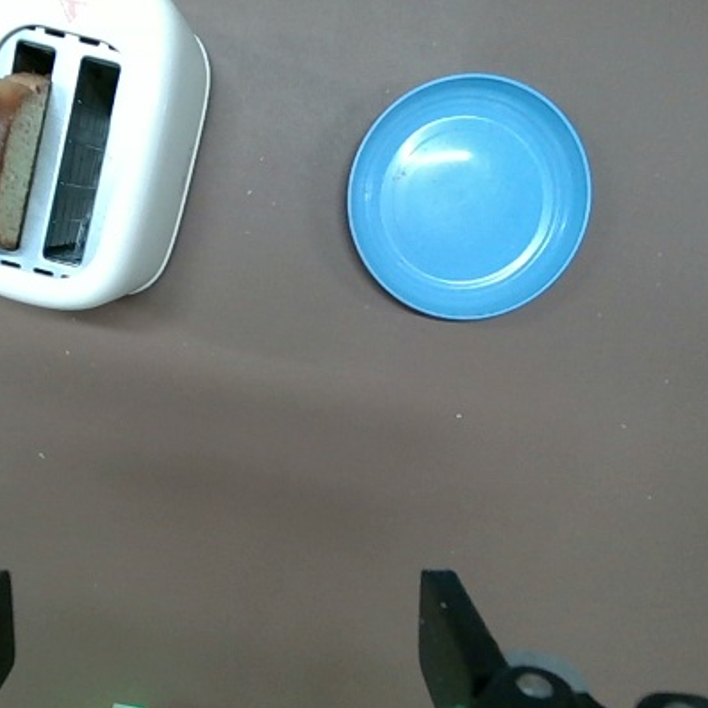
[request] Before grasping the slice @ [13, 109], should you move the gripper right? True or false?
[reply] false
[request] the toaster @ [72, 16] relative to the jaws, all three axes please
Use cm. No need to be exact.
[reply] 11 cm left, 22 cm up and 27 cm forward in the gripper frame.
[request] How far is it, along the gripper's heading, from the fingertips to the slice @ [13, 109]? Use cm. No need to be exact.
[reply] 24 cm along the approach axis.
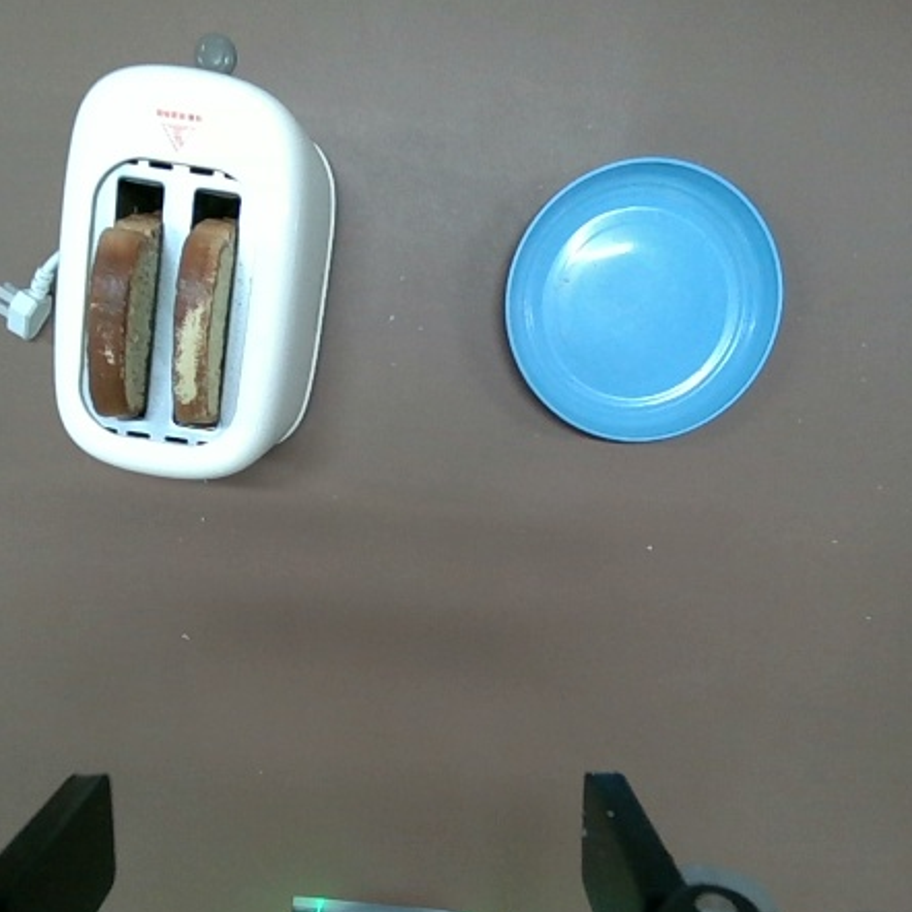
[request] Before grasping the toaster @ [184, 143], should you move the gripper right? True or false?
[reply] false
[request] the slice @ [213, 242] relative to the jaws, all three axes please
Use cm. No need to be exact.
[reply] 8 cm left, 16 cm up and 24 cm forward in the gripper frame.
[request] How far is it, along the gripper's heading, from the fingertips to the toaster @ [184, 143]? Use cm. No need to be exact.
[reply] 27 cm along the approach axis.
